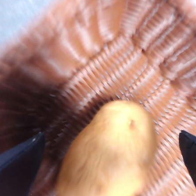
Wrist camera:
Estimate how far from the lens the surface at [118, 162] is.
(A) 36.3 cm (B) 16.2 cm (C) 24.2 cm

(B)

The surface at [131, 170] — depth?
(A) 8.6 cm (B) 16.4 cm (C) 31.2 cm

(B)

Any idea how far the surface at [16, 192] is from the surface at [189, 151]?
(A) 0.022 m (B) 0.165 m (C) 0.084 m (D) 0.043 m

(C)

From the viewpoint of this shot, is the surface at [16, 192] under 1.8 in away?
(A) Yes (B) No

(B)

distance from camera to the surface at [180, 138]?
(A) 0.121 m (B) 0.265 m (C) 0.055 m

(A)

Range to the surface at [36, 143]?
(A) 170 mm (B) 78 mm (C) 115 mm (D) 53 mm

(C)

